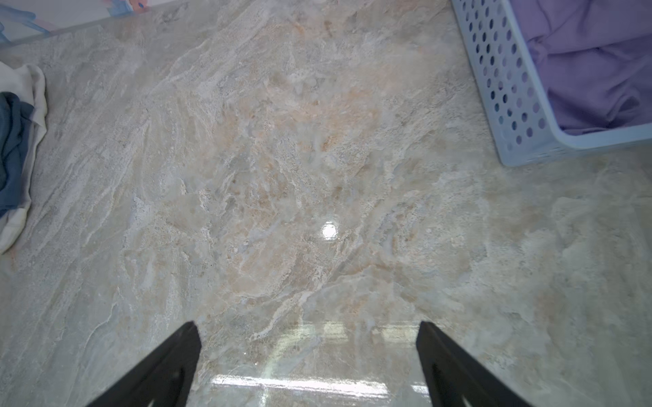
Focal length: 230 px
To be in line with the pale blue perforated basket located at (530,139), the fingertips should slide 19.9 centimeters right.
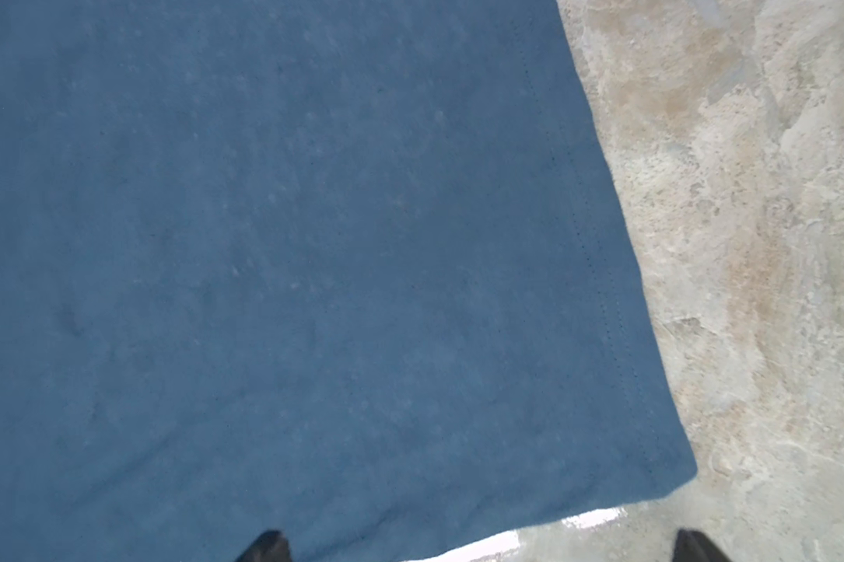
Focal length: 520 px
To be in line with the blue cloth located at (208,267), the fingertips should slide 10.9 centimeters left.
